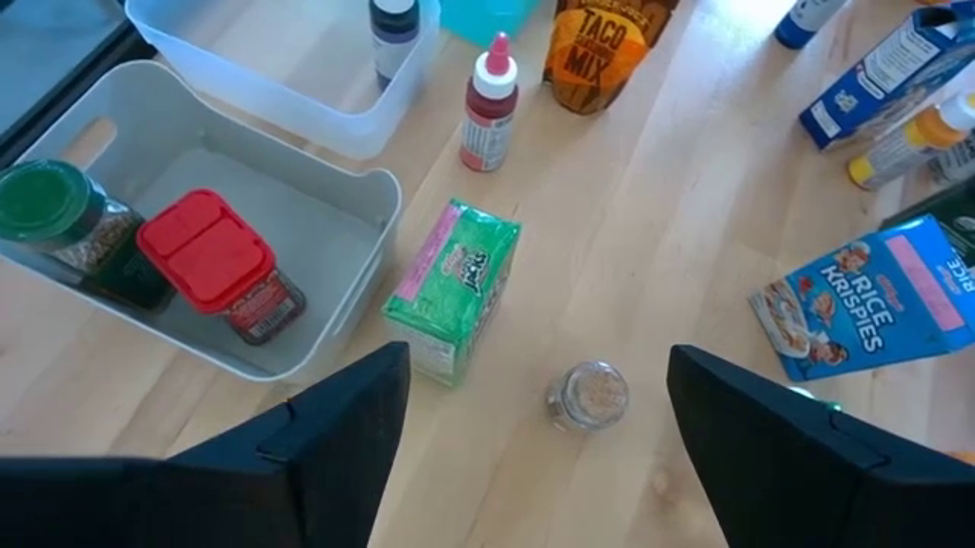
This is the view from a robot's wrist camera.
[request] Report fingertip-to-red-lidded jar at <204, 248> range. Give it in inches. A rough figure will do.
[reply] 9
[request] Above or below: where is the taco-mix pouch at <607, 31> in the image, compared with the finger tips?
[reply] above
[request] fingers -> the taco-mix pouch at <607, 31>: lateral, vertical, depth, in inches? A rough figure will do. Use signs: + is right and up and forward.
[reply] [3, 4, 12]
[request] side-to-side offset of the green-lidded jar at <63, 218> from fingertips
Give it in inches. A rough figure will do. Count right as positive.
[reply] -8
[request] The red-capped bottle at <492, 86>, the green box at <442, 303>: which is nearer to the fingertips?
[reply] green box
